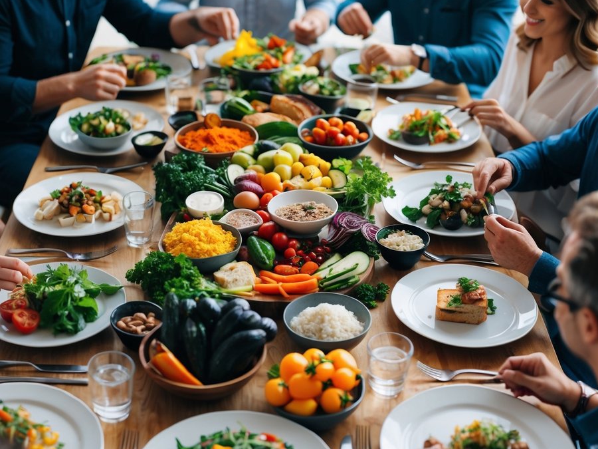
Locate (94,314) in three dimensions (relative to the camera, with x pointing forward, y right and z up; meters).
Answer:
(2.06, -0.62, -0.27)

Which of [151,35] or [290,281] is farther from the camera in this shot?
[151,35]

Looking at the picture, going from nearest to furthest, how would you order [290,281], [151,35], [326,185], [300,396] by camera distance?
[300,396] → [290,281] → [326,185] → [151,35]

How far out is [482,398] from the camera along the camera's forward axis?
1875 millimetres

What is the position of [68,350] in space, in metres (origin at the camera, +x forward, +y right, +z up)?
(1.99, -0.68, -0.37)

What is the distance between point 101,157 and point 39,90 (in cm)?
60

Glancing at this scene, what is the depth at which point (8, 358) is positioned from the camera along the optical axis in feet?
6.36

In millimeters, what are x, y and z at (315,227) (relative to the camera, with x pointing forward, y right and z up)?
(2442, 59, -12)

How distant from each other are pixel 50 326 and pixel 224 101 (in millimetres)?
1675

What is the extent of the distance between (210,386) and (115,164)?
60.6 inches

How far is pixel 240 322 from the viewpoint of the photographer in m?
1.83

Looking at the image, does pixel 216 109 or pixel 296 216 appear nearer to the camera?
pixel 296 216

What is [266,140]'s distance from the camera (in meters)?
3.01

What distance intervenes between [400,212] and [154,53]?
79.6 inches

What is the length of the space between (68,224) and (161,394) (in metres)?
0.93

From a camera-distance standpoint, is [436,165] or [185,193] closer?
[185,193]

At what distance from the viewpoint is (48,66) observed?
385cm

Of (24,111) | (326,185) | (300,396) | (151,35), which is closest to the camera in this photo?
(300,396)

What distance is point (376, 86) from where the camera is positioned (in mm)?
3376

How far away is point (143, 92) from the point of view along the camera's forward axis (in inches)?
144

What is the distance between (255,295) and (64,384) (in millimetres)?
628

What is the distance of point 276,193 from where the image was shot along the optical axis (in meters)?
2.65

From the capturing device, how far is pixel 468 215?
263 cm
